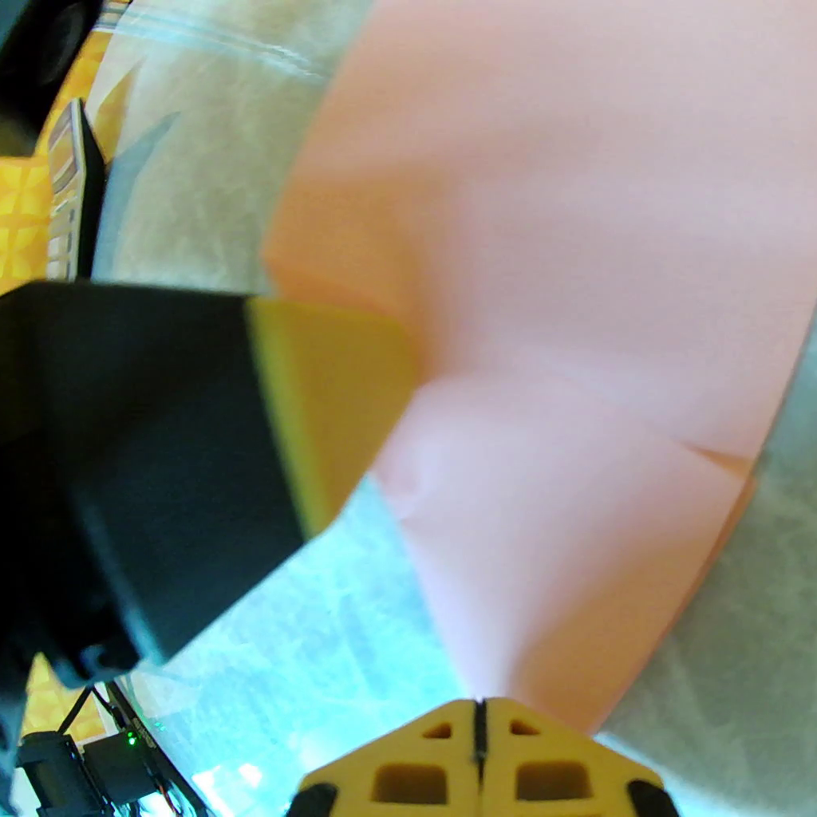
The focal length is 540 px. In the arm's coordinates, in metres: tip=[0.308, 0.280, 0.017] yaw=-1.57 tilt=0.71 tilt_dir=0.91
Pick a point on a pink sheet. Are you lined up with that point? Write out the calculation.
Pink sheet: at (595, 199)
Spot straight below the gripper: (519, 679)
Gap right in the image ≈ 0.017 m
Gap up in the image ≈ 0.090 m
Image right, in the arm's axes = (cos(yaw), sin(yaw)) = (cos(-1.57), sin(-1.57)) = (0.001, -1.000)
Image up, in the arm's axes = (-sin(yaw), cos(yaw)) = (1.000, 0.001)
Move = gap right × image right + gap up × image up = 0.017 × (0.001, -1.000) + 0.090 × (1.000, 0.001) = (0.090, -0.017) m
Goal = tip + move = (0.308, 0.280) + (0.090, -0.017) = (0.398, 0.263) m
Length of the move = √(0.090² + (-0.017)²) = 0.092 m
Lined up (within 0.02 m)? 0.092 ≥ 0.02, so no
